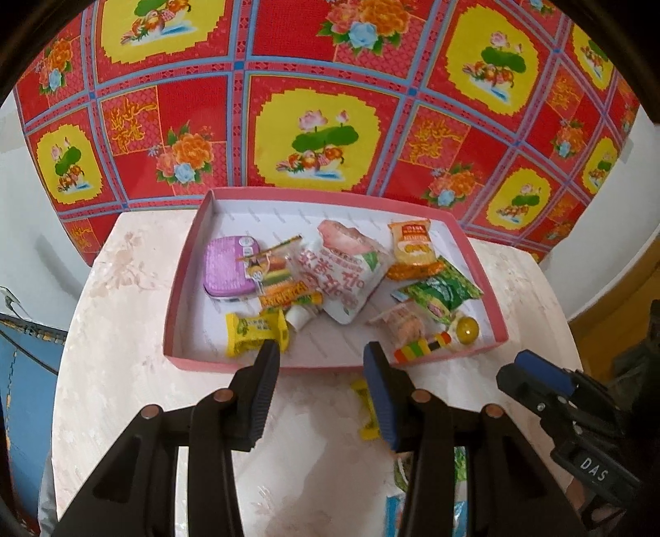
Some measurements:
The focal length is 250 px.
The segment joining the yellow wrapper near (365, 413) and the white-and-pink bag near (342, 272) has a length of 10.8 centimetres.
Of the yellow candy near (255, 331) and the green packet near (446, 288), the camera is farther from the green packet.
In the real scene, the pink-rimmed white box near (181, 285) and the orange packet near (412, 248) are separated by 19.8 centimetres, point to point.
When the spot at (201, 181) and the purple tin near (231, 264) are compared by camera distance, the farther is the spot at (201, 181).
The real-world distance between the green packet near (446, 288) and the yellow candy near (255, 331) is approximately 16.2 centimetres.
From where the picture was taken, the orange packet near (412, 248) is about 21.9 centimetres away.
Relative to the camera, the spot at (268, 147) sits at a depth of 20.6 centimetres.
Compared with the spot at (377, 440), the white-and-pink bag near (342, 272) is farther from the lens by 4.4 centimetres.
